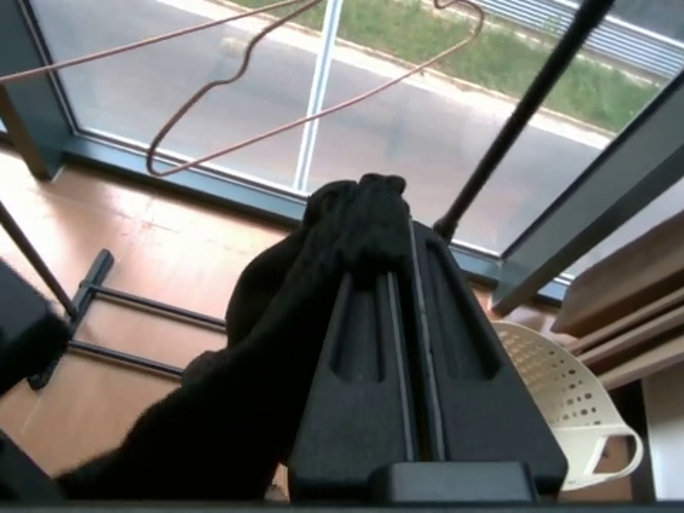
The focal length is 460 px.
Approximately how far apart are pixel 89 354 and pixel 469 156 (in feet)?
3.75

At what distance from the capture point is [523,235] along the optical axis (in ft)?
4.84

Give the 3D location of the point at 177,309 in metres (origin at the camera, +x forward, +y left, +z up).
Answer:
(1.314, 0.461, -0.150)

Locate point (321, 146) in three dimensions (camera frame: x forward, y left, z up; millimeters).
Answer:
(1366, 59, 325)

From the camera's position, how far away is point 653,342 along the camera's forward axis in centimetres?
118.1

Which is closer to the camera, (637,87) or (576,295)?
(637,87)

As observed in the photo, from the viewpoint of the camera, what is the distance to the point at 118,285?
4.349 ft

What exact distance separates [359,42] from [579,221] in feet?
2.35

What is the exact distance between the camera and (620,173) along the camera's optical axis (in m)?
1.06

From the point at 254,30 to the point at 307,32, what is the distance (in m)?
0.13

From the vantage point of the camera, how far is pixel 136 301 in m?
1.30

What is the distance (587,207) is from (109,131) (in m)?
1.45

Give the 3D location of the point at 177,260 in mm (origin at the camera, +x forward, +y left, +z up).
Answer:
(1408, 493, -11)

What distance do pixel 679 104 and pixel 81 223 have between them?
1.57 metres

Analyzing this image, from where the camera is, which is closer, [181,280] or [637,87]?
[637,87]

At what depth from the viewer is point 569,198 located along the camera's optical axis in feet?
4.11

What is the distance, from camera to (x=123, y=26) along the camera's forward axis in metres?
1.16

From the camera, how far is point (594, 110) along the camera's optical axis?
1058 millimetres

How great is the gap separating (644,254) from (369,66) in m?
0.84

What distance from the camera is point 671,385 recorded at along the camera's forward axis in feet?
4.39
